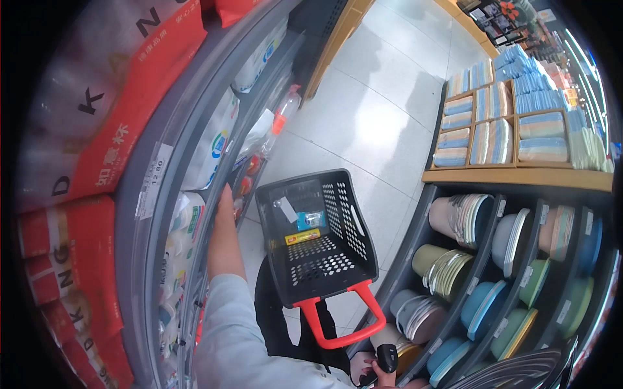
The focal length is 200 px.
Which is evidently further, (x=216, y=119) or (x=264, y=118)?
(x=264, y=118)

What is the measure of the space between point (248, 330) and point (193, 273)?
410 millimetres

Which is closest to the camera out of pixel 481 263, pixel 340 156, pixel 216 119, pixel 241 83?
pixel 216 119

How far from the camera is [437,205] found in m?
1.29

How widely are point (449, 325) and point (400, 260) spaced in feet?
2.20

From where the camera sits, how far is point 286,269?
924mm

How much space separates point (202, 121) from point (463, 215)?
129.9 cm

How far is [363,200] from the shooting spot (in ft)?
4.56

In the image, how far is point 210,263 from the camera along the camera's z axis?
0.35m

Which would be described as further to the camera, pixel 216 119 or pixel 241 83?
pixel 241 83

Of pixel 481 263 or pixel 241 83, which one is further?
pixel 481 263

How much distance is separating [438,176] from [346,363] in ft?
4.33

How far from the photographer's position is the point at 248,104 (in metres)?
0.48

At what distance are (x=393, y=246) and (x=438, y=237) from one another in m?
0.37

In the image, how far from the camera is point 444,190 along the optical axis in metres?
1.25

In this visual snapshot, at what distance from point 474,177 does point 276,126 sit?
1187mm

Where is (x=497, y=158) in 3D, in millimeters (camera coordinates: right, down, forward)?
(1007, -259, 786)

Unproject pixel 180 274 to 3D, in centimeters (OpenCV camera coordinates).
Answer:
(-38.5, 19.4, 42.7)

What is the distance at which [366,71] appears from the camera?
1.29m

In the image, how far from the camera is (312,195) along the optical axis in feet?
4.03

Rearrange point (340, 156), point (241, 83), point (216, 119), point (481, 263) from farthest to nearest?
1. point (340, 156)
2. point (481, 263)
3. point (241, 83)
4. point (216, 119)

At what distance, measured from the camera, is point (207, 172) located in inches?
17.34

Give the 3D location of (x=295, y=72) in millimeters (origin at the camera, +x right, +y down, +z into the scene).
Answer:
(-122, -641, 827)
